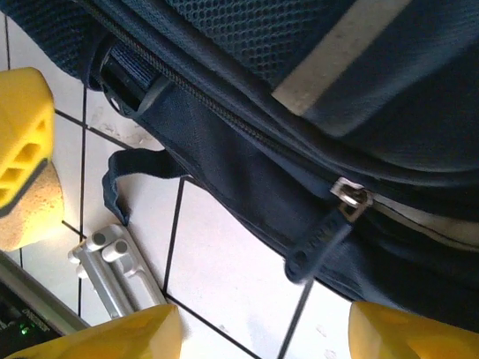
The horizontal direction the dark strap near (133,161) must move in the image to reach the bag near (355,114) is right.
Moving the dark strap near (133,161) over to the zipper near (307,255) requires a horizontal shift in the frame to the right.
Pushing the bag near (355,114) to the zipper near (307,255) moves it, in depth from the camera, farther
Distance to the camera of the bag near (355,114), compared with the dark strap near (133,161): closer.
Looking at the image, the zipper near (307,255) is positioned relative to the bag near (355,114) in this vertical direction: down.
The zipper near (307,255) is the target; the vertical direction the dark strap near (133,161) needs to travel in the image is down.
